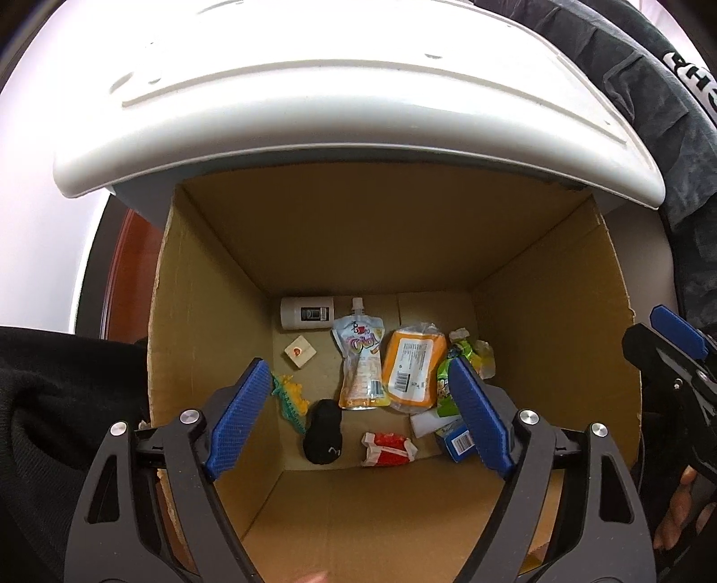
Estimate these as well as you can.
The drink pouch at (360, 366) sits 375 millimeters from the camera.
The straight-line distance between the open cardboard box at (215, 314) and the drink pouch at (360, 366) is 221 millimeters.
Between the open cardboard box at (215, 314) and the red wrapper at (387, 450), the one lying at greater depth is the red wrapper.
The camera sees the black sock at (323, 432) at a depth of 342 millimeters.
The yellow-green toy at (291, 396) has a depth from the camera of 374 millimeters.
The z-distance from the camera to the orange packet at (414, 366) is 389 millimeters.
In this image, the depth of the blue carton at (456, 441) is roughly 339 millimeters.
